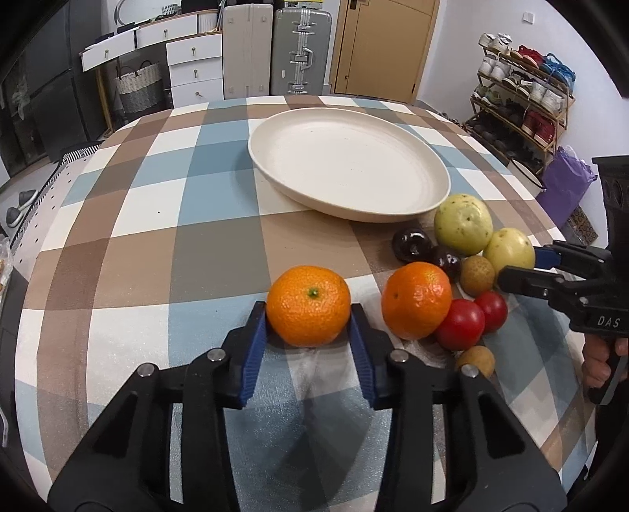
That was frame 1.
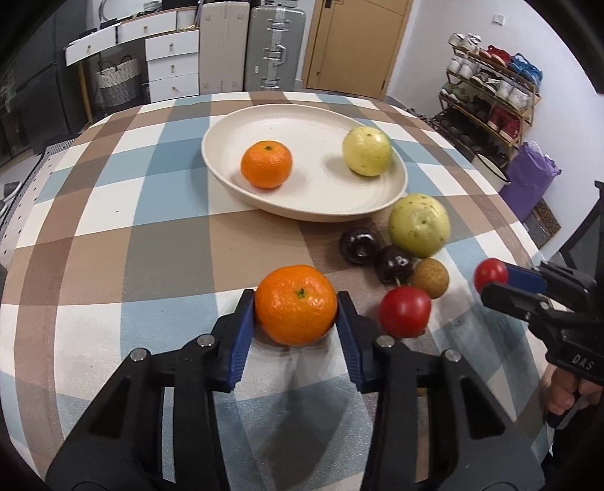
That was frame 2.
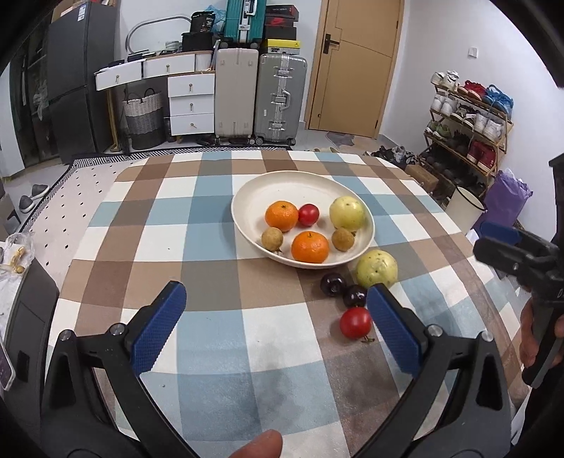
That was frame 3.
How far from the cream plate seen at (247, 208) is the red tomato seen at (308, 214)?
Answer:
It comes to 87 mm.
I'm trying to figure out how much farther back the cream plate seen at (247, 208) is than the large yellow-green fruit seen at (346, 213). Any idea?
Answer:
Around 40 mm, I think.
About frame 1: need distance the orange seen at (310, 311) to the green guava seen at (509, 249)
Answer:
147 mm
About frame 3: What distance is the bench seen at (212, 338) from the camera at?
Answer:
It's about 172 mm away.
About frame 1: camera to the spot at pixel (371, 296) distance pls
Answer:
It's roughly 145 mm from the lens.
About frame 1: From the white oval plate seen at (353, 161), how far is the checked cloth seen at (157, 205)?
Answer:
~193 mm
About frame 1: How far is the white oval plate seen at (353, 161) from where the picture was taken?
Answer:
About 236 mm from the camera.
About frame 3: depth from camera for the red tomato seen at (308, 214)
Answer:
Close to 282 mm.
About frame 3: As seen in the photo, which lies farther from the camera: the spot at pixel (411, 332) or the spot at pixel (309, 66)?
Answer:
The spot at pixel (309, 66) is the farther one.
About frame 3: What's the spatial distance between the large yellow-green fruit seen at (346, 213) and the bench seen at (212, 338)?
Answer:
Just about 211 mm.
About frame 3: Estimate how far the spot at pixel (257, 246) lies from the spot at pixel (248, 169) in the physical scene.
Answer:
approx 227 mm
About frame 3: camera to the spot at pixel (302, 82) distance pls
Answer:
Its depth is about 1379 mm.
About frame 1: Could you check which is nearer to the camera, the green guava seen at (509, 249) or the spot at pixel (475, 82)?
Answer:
Pretty sure it's the green guava seen at (509, 249).
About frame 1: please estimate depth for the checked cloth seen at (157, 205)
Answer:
About 178 mm from the camera.
